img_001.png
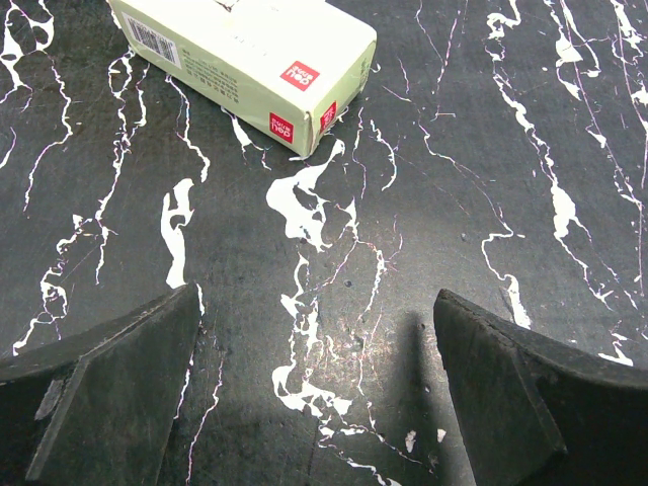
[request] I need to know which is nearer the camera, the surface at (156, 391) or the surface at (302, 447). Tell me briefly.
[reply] The surface at (156, 391), it seems.
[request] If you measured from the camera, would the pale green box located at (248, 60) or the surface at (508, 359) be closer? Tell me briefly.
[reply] The surface at (508, 359).
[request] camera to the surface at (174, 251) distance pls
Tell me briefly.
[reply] Close to 6.5in.
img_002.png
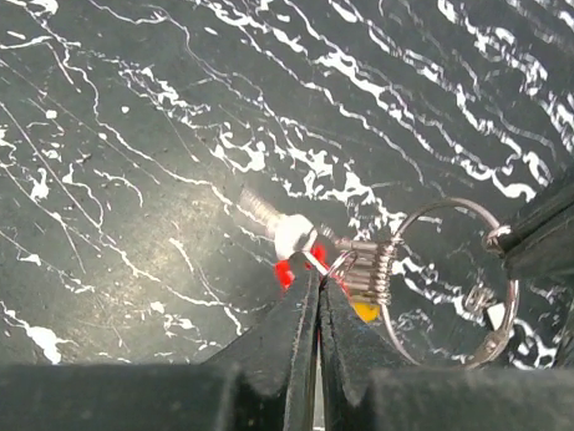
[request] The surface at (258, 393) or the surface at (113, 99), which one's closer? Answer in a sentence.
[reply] The surface at (258, 393) sits closer.
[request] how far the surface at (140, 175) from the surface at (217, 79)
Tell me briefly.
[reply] Straight line: 4.1in.
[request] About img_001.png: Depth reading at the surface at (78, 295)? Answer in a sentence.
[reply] The camera is 6.2in from the surface at (78, 295).
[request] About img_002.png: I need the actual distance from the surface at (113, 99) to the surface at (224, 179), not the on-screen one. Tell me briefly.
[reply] Around 3.9in.
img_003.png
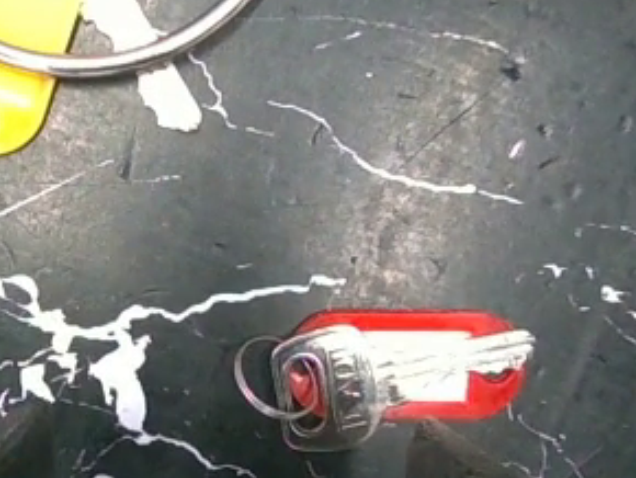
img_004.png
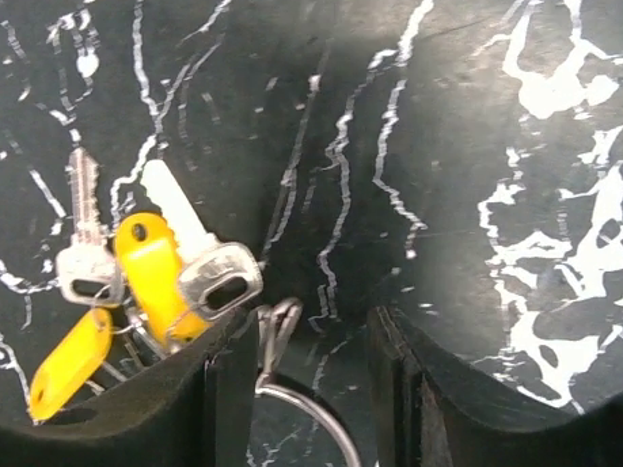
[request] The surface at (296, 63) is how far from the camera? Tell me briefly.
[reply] 6.1in from the camera.
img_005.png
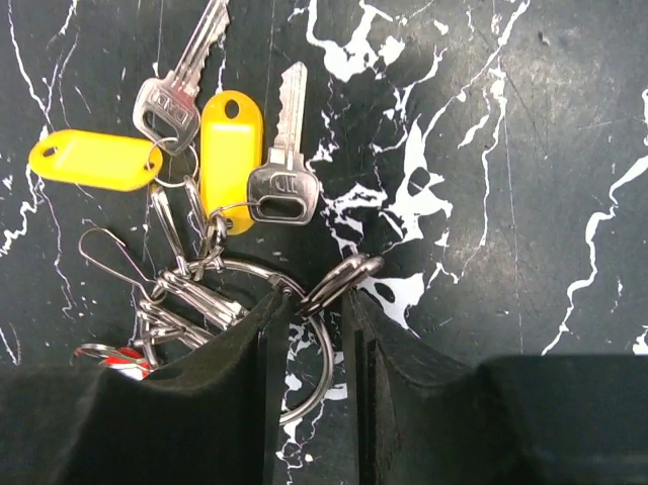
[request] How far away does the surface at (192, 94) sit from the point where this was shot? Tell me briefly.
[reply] About 5.3in.
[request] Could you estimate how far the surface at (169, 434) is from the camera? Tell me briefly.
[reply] 1.5in, roughly.
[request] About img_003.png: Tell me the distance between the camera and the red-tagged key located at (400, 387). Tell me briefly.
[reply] 6.8in.
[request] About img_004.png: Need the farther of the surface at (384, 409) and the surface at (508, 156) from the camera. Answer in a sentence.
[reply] The farther one is the surface at (508, 156).
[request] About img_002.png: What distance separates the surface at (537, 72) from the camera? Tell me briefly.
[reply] 20.5in or so.
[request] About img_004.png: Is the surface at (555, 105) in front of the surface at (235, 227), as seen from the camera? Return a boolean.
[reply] True
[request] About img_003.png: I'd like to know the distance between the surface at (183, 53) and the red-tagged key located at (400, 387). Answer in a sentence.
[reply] My estimate is 3.0in.
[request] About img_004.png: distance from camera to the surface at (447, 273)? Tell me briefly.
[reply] Depth: 6.5in.
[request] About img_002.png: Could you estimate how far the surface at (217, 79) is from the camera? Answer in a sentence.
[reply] I'd say 15.7in.
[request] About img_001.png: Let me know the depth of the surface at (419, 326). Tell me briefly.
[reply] 6.3in from the camera.
